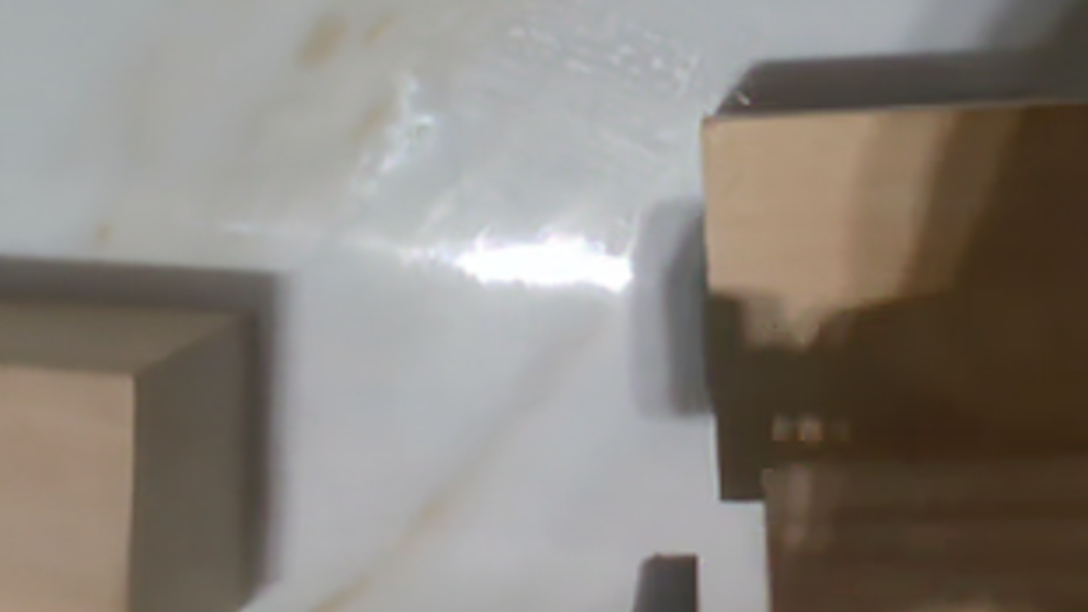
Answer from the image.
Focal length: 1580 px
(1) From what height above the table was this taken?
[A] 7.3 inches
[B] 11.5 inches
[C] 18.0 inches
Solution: B
